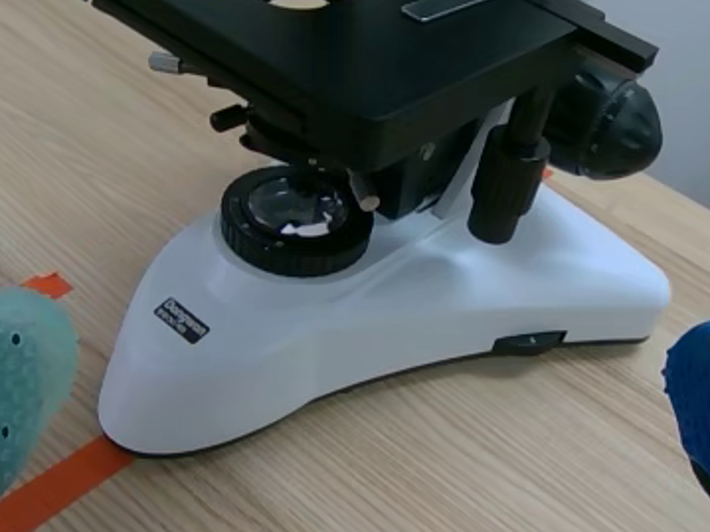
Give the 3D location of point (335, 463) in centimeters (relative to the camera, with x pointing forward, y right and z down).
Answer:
(34.8, -0.9, 9.0)

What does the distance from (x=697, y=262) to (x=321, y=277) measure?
30.7 centimetres

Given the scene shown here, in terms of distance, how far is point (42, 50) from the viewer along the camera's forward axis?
1.892ft

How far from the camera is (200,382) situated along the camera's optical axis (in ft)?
1.03

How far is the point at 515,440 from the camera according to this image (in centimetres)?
37.2

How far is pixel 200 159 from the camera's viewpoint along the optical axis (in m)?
0.51

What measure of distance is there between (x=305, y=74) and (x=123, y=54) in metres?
0.41

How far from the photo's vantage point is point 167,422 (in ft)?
1.04

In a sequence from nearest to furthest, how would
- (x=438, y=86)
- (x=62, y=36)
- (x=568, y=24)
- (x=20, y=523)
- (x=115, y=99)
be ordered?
(x=438, y=86), (x=568, y=24), (x=20, y=523), (x=115, y=99), (x=62, y=36)

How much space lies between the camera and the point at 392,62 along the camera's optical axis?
0.23m

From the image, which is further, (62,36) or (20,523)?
(62,36)

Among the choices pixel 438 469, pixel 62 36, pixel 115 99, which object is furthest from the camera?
pixel 62 36

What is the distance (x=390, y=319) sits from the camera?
0.34 metres

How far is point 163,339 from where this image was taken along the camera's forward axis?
32.0 centimetres

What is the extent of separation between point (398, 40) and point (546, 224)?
0.613ft

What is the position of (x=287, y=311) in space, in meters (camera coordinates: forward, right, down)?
(0.321, -0.027, 0.019)

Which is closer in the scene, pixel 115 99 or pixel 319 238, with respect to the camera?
pixel 319 238

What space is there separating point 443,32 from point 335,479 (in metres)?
0.20

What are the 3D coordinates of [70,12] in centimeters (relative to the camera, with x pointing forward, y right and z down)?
(62.6, -21.5, -19.2)

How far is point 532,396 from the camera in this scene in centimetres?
39.6

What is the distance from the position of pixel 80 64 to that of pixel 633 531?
0.47 metres

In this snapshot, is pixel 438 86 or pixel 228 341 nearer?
pixel 438 86

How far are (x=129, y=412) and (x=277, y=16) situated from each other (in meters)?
0.17
